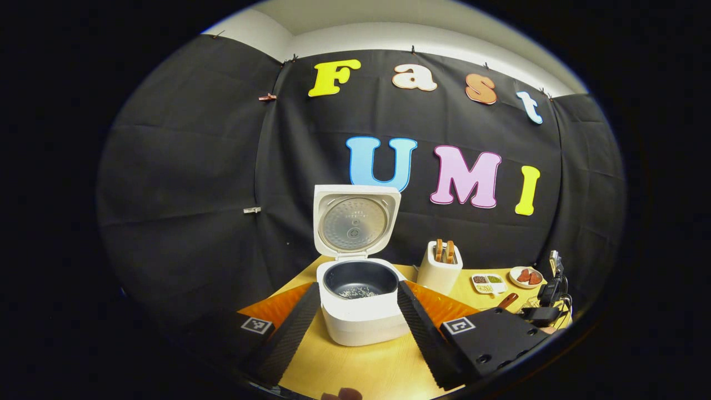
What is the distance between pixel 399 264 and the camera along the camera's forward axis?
84.6 cm

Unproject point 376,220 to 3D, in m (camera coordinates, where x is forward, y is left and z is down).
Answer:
(0.515, -0.058, 0.055)

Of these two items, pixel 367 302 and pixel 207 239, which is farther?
pixel 207 239

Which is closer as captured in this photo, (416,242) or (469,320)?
(469,320)

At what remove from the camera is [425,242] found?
2.636 feet

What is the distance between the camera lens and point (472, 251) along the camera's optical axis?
749 mm

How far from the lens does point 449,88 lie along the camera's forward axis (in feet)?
2.11

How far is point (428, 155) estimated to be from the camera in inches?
29.33

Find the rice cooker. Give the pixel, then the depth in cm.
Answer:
[361, 303], 31.6 cm

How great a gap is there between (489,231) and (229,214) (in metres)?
1.31

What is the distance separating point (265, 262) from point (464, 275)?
1076 mm

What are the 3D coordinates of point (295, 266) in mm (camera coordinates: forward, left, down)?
(965, 369, 433)

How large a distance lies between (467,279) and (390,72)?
1223mm

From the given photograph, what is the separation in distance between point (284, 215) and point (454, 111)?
1.09 metres

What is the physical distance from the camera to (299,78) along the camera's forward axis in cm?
78.9

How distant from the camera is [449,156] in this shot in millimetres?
716

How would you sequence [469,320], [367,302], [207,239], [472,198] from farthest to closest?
[472,198] > [207,239] > [367,302] > [469,320]

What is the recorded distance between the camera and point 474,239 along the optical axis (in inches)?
29.13
